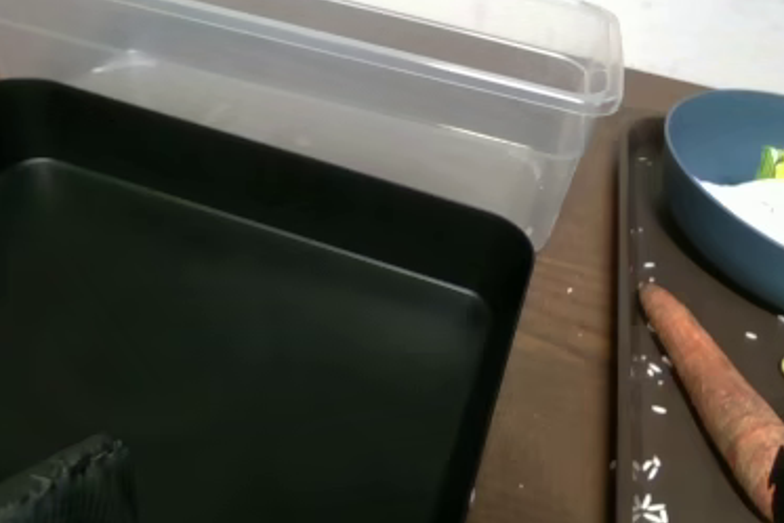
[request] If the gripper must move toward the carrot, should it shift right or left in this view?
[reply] right
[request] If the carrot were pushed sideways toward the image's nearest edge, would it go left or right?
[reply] right
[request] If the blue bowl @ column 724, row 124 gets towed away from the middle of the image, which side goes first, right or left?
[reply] right
